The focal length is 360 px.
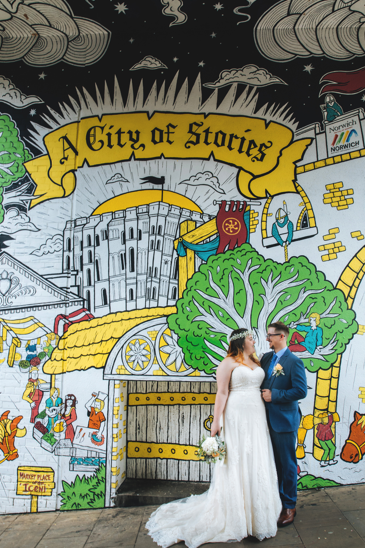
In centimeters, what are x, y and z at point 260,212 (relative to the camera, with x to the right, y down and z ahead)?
(91, -71, 425)

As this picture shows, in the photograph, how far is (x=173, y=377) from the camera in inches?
160

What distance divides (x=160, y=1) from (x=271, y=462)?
190 inches

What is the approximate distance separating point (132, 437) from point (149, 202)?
2865mm

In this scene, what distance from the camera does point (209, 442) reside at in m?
3.08

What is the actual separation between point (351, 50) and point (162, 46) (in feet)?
7.37

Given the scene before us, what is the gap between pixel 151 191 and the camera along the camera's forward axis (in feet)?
14.2

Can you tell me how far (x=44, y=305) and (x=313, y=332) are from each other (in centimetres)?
309

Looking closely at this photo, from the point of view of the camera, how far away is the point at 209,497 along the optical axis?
3.17 metres

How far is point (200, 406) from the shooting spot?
437 centimetres

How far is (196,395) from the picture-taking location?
4.39 metres

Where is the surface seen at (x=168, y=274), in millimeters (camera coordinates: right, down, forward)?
(-168, 9, 4221)

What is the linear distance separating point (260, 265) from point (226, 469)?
2.14 meters

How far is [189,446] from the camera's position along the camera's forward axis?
14.2 feet

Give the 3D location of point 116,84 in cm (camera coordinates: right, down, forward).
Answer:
(-80, -230, 445)

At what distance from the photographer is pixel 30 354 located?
13.7 feet

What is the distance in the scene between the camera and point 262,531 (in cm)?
297

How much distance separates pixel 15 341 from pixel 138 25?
13.0ft
